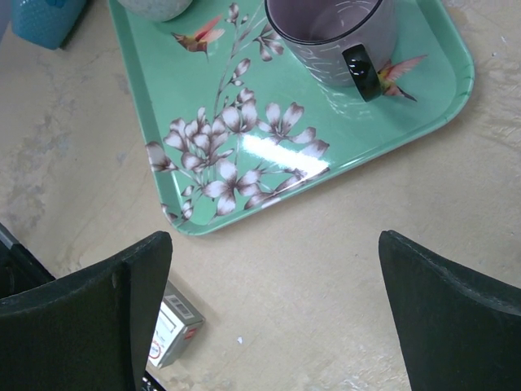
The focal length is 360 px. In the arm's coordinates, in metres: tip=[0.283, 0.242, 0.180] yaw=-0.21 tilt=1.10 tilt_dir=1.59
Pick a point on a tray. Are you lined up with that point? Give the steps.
Tray: pixel (294, 129)
Spot straight below the gripper: (358, 246)
Gap right in the image ~ -0.054 m
Gap up in the image ~ 0.108 m
Image right, in the arm's axes = (cos(yaw), sin(yaw)) = (cos(-0.21), sin(-0.21)) = (0.978, -0.208)
Image up, in the arm's axes = (-sin(yaw), cos(yaw)) = (0.208, 0.978)
Move = gap right * image right + gap up * image up = -0.054 * (0.978, -0.208) + 0.108 * (0.208, 0.978) = (-0.030, 0.117) m
Target = tip + move = (0.283, 0.242) + (-0.030, 0.117) = (0.253, 0.359) m
Length of the move = sqrt((-0.030)**2 + 0.117**2) = 0.121 m
Lined up (within 0.02 m)? 0.121 >= 0.02, so no
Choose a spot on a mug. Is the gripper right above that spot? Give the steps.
Mug: pixel (306, 20)
Spot straight below the gripper: (358, 246)
Gap right in the image ~ -0.029 m
Gap up in the image ~ 0.192 m
Image right, in the arm's axes = (cos(yaw), sin(yaw)) = (cos(-0.21), sin(-0.21)) = (0.978, -0.208)
Image up, in the arm's axes = (-sin(yaw), cos(yaw)) = (0.208, 0.978)
Move = gap right * image right + gap up * image up = -0.029 * (0.978, -0.208) + 0.192 * (0.208, 0.978) = (0.012, 0.194) m
Target = tip + move = (0.283, 0.242) + (0.012, 0.194) = (0.295, 0.436) m
Length of the move = sqrt(0.012**2 + 0.194**2) = 0.194 m
Lined up (within 0.02 m)? 0.194 >= 0.02, so no
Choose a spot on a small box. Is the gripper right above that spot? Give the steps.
Small box: pixel (179, 321)
Spot straight below the gripper: (358, 246)
Gap right in the image ~ -0.160 m
Gap up in the image ~ -0.068 m
Image right, in the arm's axes = (cos(yaw), sin(yaw)) = (cos(-0.21), sin(-0.21)) = (0.978, -0.208)
Image up, in the arm's axes = (-sin(yaw), cos(yaw)) = (0.208, 0.978)
Move = gap right * image right + gap up * image up = -0.160 * (0.978, -0.208) + (-0.068) * (0.208, 0.978) = (-0.171, -0.033) m
Target = tip + move = (0.283, 0.242) + (-0.171, -0.033) = (0.112, 0.209) m
Length of the move = sqrt((-0.171)**2 + (-0.033)**2) = 0.174 m
Lined up (within 0.02 m)? 0.174 >= 0.02, so no
